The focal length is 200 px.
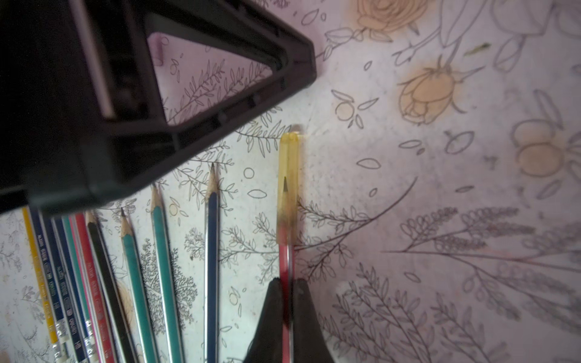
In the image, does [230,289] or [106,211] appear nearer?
[230,289]

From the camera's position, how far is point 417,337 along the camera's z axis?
80 mm

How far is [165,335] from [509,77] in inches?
8.62

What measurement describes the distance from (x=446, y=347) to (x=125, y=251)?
0.611 feet

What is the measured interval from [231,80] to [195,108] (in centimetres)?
2.9

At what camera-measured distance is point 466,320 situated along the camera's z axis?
74mm

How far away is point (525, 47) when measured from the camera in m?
0.07

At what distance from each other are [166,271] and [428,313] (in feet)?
0.47

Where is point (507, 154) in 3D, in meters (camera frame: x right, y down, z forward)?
(0.076, -0.008, 0.070)

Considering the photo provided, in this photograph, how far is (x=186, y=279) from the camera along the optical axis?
0.13 metres

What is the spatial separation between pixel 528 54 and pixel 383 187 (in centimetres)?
6.0

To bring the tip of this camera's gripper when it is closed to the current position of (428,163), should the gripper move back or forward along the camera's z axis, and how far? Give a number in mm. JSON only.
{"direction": "back", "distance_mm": 17}

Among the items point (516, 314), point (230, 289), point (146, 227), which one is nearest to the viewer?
point (516, 314)

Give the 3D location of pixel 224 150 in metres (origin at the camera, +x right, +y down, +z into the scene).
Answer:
(-0.035, -0.015, 0.115)

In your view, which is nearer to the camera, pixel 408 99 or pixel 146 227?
pixel 408 99

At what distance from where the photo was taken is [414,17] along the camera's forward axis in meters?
0.08

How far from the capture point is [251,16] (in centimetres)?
7.2

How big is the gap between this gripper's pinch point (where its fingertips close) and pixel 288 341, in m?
0.02

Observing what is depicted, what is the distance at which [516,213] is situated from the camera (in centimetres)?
7.0

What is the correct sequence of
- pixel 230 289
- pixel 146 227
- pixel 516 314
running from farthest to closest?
pixel 146 227, pixel 230 289, pixel 516 314

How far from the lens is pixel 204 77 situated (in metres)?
0.12

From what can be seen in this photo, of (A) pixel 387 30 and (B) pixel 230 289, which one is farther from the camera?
(B) pixel 230 289

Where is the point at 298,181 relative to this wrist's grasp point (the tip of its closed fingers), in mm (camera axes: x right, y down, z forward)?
(5, -49, 3)

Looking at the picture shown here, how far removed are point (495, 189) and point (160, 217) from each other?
168 mm

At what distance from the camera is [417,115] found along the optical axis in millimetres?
80

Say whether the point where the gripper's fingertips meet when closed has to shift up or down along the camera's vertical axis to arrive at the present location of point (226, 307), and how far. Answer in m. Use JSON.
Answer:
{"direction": "down", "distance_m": 0.019}

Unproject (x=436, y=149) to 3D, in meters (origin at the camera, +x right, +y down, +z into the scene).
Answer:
(0.057, -0.010, 0.078)
